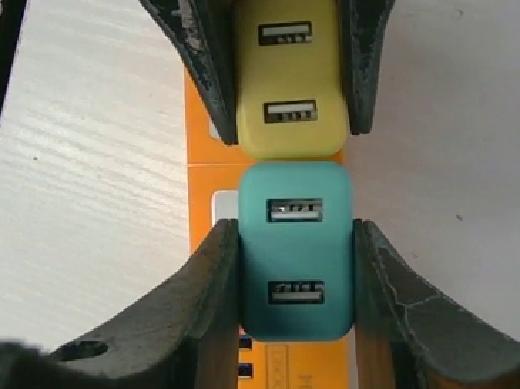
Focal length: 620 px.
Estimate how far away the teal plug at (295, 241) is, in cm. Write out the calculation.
Actual size: about 3.9 cm
Edges: (295, 163), (295, 341)
Size in pixels = 341 - 163 = 178 px
Distance from the camera = focal length * actual size / size in pixels = 620 * 3.9 / 178 = 13.6 cm
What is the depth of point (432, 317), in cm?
8.7
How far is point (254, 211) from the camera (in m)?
0.134
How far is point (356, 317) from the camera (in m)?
0.131
